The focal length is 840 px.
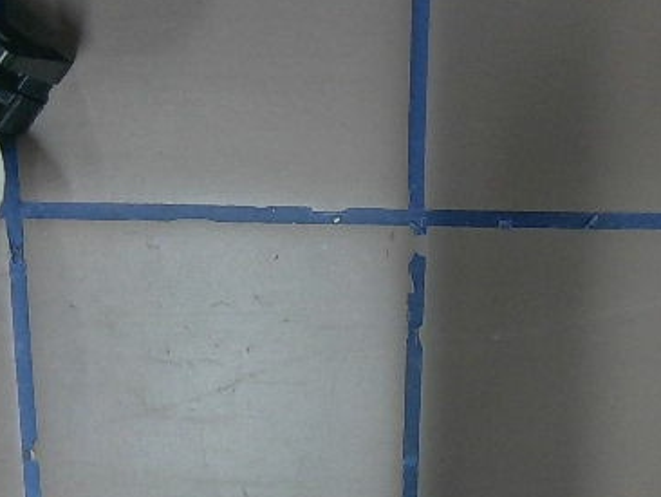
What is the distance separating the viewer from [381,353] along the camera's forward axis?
516mm

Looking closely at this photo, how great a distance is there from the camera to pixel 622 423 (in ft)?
1.691

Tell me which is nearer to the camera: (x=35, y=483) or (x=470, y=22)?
(x=470, y=22)

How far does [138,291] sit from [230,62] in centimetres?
14.8

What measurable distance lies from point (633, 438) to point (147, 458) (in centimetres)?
31.0

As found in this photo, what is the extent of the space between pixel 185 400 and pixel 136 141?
16.1 cm

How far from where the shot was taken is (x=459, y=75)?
487 mm

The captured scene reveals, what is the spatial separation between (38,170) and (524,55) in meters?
0.292

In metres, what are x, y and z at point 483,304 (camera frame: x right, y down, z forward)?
(0.094, 0.034, 0.508)

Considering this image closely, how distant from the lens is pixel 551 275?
19.80 inches

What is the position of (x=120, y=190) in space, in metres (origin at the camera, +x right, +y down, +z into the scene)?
(-0.124, -0.034, 0.509)

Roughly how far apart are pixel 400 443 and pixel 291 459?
7.0 cm

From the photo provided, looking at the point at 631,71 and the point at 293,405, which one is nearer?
the point at 631,71

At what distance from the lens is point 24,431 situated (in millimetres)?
537

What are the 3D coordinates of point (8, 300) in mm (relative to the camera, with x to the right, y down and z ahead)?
(-196, 32, 524)

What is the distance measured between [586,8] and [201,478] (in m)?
0.369

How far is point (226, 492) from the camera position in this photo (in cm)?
53.7

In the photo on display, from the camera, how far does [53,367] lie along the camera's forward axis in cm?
52.9

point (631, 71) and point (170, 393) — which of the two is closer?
point (631, 71)

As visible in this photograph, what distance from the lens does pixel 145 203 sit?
509 mm

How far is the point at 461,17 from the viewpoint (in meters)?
0.482
